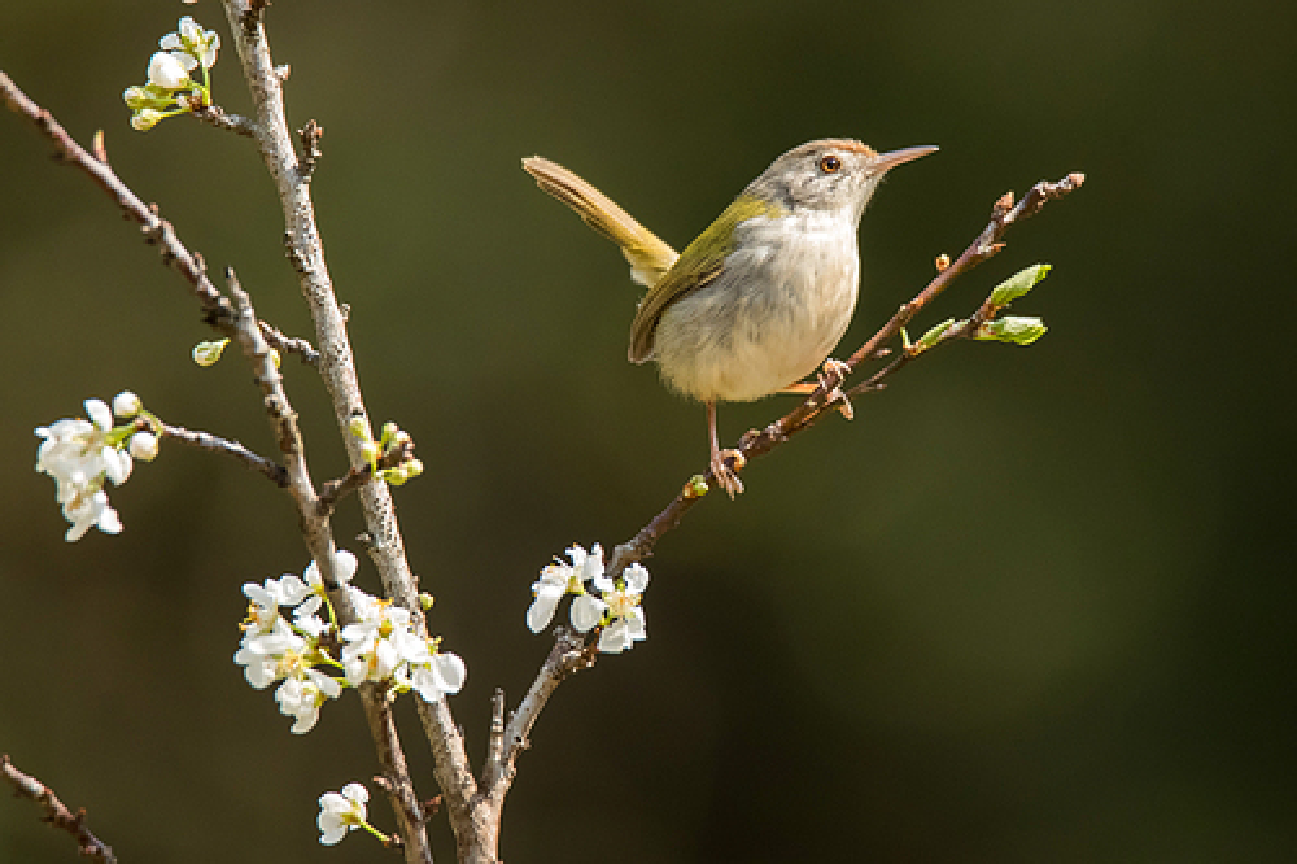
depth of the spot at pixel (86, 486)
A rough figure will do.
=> 38 cm
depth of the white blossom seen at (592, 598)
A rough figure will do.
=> 43 cm
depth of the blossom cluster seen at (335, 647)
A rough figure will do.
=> 41 cm
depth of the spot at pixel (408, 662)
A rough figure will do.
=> 40 cm
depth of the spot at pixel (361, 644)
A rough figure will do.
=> 39 cm
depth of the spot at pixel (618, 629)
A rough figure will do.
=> 43 cm
